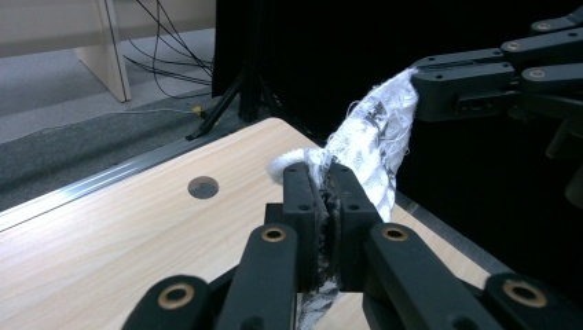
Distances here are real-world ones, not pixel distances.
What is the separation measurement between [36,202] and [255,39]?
105.4cm

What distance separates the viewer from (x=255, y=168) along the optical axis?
1.781 feet

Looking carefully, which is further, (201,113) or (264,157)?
(201,113)

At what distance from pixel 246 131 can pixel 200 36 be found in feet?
6.57

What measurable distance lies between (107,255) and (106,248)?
1.1 centimetres

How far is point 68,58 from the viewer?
1789 mm

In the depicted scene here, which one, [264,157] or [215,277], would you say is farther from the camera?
[264,157]

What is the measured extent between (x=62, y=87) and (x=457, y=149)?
188.9 cm

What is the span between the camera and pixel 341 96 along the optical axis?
1.18m

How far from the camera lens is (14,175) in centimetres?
115.1

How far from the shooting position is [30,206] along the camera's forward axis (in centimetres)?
104.8

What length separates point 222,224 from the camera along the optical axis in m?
0.45

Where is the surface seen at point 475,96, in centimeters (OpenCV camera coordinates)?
(8.2, -3.1, 13.3)

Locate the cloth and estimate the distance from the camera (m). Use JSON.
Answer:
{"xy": [371, 129], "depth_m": 0.135}

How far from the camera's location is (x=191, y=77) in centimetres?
189.3

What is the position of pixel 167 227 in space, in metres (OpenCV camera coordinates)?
(-0.178, 0.089, 0.425)

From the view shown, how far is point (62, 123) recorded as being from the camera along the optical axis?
4.578ft

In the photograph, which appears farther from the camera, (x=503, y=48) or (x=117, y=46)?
(x=117, y=46)
